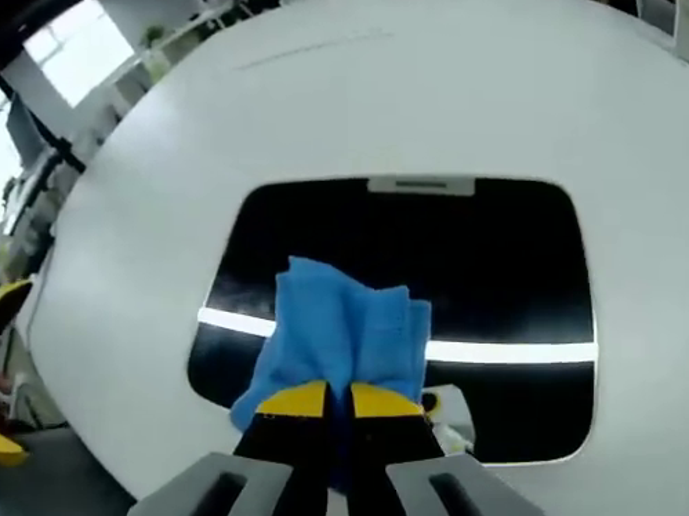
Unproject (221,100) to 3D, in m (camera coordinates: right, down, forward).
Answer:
(-0.175, -0.231, 0.350)

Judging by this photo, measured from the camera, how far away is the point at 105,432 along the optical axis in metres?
0.15

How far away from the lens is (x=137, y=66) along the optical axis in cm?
288.0

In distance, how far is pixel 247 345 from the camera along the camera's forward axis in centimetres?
15.2

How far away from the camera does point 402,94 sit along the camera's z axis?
23.5cm

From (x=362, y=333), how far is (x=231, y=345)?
0.282ft

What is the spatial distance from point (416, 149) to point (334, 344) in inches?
5.92

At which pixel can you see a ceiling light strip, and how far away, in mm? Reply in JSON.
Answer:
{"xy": [515, 352], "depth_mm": 113}

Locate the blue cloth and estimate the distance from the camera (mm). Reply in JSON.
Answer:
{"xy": [343, 322], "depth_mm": 121}

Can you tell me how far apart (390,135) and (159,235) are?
22.4cm

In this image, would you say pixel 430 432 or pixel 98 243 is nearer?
pixel 430 432

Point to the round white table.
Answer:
(638, 123)

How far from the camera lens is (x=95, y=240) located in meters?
0.28

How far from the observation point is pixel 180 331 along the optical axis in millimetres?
176

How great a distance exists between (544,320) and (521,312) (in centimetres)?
1.4

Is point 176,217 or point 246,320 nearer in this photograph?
point 246,320

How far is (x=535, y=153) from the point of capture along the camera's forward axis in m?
0.17

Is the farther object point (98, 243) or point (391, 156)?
point (98, 243)

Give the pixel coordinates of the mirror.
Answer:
(419,247)

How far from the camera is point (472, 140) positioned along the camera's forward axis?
0.615 ft

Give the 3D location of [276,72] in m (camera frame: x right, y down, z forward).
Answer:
(-0.091, -0.263, 0.343)
